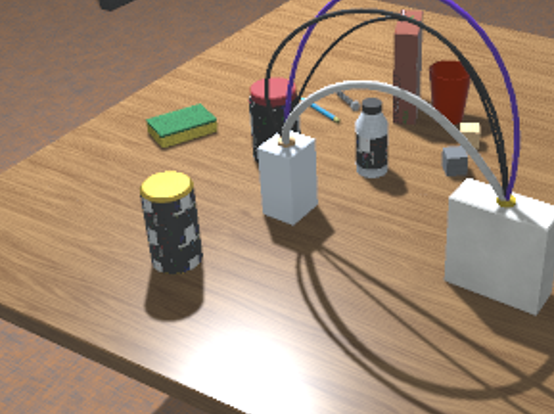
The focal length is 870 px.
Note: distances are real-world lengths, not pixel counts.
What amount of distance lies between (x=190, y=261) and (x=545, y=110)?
27.17 inches

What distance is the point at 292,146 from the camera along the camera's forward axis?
1195 mm

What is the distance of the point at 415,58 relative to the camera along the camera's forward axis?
137.6 centimetres

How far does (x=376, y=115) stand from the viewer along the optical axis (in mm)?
1275

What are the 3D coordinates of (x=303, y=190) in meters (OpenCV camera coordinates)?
(0.037, -0.023, 1.230)

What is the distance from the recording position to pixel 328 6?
3.584 feet

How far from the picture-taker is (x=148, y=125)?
4.782 ft

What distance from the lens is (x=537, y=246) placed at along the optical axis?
997 mm

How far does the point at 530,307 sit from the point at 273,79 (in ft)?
1.744

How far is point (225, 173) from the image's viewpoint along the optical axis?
1.360 metres

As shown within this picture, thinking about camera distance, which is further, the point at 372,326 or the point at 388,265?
the point at 388,265

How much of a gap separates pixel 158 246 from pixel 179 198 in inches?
3.09

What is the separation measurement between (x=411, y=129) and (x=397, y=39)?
0.521ft

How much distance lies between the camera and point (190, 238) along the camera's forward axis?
1.145m

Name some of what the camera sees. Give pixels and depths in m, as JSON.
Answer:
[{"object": "cup", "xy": [451, 89], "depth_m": 1.392}, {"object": "sponge", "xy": [181, 125], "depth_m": 1.437}, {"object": "bottle", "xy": [372, 140], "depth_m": 1.287}, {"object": "box", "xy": [407, 66], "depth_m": 1.387}]

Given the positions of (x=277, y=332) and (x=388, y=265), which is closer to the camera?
(x=277, y=332)

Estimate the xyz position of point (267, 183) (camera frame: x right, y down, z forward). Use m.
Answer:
(-0.013, -0.033, 1.225)
